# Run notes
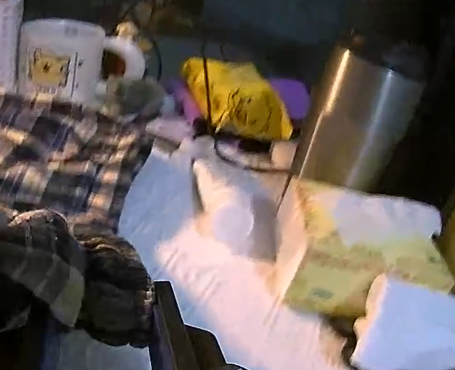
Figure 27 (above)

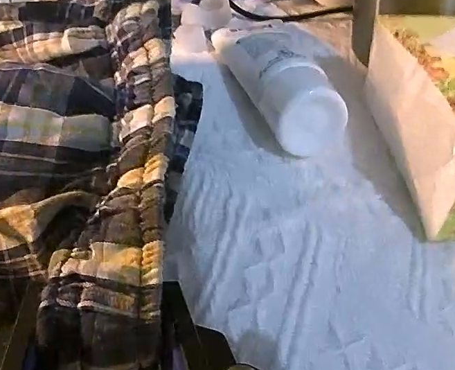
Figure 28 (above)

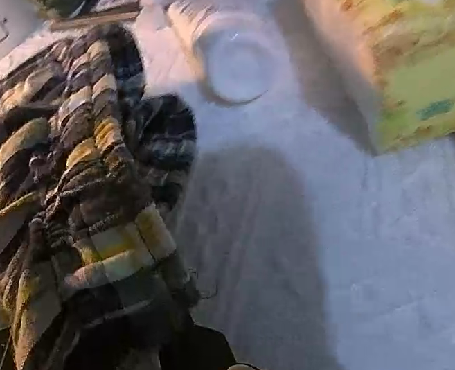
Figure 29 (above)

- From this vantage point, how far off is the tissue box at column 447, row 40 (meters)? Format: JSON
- {"result_m": 0.112}
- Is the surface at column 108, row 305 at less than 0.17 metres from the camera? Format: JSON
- {"result": true}
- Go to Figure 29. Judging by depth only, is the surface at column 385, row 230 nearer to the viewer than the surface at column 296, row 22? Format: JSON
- {"result": true}
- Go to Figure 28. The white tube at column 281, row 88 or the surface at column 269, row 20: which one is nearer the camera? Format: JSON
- {"result": "white tube at column 281, row 88"}
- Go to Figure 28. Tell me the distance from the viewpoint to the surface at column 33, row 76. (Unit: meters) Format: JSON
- {"result_m": 0.125}
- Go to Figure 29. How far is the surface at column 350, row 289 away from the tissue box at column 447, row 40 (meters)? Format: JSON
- {"result_m": 0.081}
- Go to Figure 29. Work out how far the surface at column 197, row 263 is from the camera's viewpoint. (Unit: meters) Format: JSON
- {"result_m": 0.149}
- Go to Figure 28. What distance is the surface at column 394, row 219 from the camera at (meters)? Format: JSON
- {"result_m": 0.164}
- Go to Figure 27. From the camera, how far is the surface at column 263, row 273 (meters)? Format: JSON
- {"result_m": 0.299}
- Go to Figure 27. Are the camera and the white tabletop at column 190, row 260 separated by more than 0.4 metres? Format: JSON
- {"result": false}
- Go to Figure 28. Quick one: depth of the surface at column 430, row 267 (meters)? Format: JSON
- {"result_m": 0.149}
